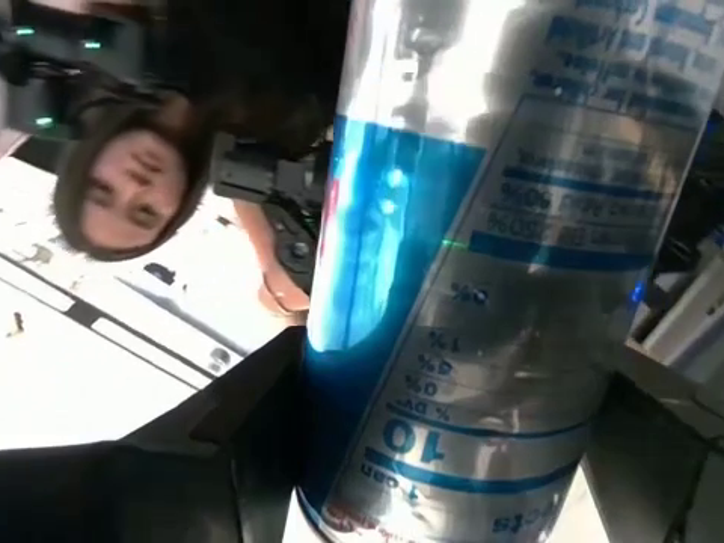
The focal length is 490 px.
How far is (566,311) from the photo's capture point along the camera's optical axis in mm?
70

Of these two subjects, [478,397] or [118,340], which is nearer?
[478,397]

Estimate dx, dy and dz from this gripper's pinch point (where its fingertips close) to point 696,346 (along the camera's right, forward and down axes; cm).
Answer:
(58.3, 72.8, 11.6)

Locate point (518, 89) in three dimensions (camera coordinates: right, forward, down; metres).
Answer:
(0.020, 0.061, -0.023)

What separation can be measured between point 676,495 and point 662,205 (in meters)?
0.044

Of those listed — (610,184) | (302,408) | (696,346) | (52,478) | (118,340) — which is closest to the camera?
(52,478)

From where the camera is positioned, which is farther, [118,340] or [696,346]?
[118,340]

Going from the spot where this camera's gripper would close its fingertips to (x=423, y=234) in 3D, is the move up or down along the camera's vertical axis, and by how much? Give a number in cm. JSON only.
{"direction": "up", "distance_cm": 2.4}

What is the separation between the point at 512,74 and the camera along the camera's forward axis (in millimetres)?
61

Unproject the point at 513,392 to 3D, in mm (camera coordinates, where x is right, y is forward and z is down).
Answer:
(23, 72, 18)

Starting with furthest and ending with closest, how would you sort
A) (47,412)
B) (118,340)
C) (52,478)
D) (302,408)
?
(118,340) → (47,412) → (302,408) → (52,478)

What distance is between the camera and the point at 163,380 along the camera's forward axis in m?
2.461

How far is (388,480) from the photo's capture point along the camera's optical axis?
7.6 cm

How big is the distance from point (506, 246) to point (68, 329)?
8.883ft

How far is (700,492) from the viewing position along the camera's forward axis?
6.6 centimetres

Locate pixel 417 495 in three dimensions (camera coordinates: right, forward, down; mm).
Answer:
(9, 76, 35)

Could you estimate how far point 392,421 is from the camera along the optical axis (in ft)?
0.244

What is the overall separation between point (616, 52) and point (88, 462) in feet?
0.230

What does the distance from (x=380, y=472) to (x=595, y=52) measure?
0.067m

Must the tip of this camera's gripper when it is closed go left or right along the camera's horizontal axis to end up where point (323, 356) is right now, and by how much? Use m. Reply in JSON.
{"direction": "left", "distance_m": 0.023}

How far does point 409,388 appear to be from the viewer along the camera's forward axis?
7.3 centimetres

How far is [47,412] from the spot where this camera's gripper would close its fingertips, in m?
2.536

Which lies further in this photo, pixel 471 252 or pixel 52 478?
pixel 471 252

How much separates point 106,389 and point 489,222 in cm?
258.8

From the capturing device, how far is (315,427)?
8.3 cm

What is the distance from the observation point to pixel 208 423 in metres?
0.064

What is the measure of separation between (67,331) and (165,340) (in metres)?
0.645
